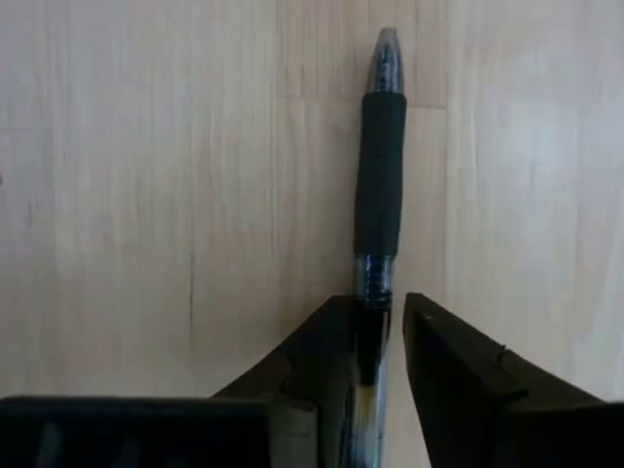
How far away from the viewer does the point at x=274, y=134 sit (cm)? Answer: Approximately 8 centimeters.
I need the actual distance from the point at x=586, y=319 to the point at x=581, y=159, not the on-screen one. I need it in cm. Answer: Approximately 4 centimeters.
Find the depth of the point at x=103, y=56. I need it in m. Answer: Approximately 0.07 meters.
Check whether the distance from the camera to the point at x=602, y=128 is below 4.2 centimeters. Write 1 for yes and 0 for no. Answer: 0
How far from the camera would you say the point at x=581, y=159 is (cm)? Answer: Approximately 10 centimeters.
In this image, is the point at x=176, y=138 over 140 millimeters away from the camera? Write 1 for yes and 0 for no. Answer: 0
